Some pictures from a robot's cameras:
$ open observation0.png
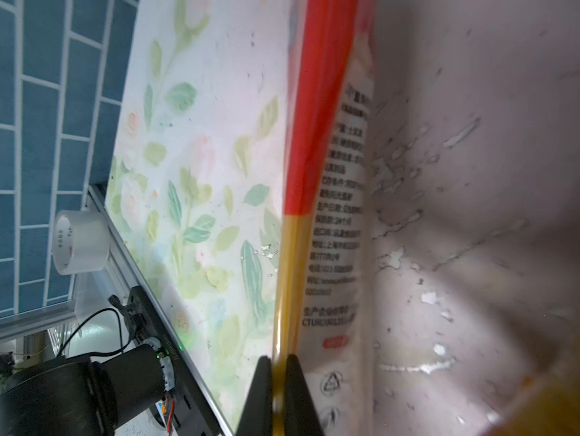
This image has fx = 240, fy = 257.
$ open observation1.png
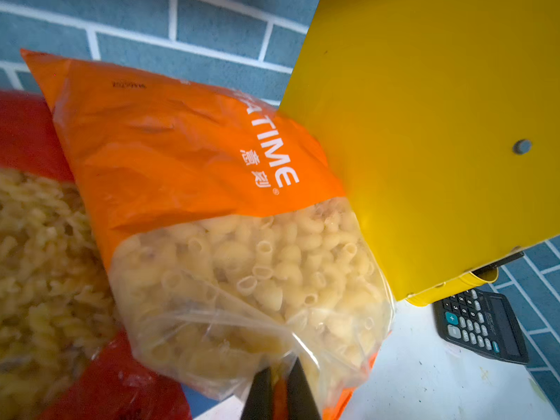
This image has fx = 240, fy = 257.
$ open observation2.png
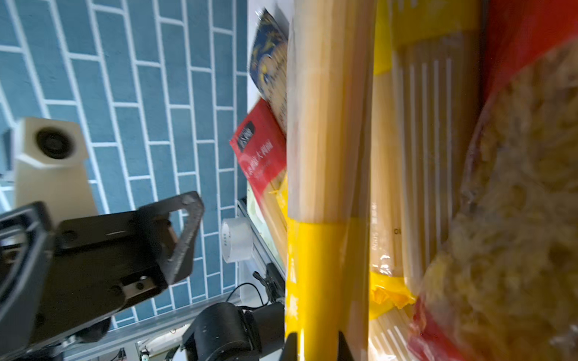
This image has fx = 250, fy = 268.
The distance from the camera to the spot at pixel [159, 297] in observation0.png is 29.5 cm.
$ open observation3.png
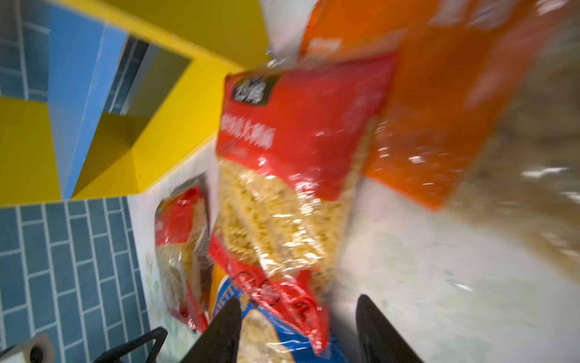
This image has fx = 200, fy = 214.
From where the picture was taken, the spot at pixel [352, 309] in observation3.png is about 19.5 cm away.
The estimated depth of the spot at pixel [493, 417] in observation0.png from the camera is 12.3 cm.
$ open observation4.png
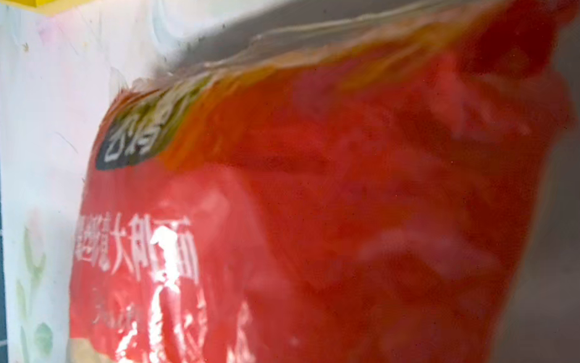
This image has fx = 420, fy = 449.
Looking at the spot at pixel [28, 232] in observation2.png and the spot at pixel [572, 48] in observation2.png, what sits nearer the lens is the spot at pixel [572, 48] in observation2.png.
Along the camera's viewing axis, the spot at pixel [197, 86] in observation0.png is 22.9 cm out.
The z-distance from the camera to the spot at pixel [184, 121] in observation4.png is 9.4 cm.
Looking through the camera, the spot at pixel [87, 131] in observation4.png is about 25.1 cm away.
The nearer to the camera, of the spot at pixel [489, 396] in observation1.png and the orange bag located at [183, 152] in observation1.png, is the orange bag located at [183, 152] in observation1.png.
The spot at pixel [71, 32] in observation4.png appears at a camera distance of 26.2 cm.
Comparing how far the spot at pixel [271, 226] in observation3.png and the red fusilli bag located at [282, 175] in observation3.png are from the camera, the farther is the spot at pixel [271, 226] in observation3.png.
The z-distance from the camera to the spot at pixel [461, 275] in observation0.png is 12.8 cm.
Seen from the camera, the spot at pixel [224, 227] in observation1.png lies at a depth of 11.7 cm.
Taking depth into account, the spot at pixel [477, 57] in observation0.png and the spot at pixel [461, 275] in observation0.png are 9.6 cm apart.
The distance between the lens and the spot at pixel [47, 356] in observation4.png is 32.4 cm.
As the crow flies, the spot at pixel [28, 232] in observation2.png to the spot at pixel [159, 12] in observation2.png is 42.0 cm.
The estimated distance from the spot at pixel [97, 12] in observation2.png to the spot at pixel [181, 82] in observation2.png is 12.9 cm.
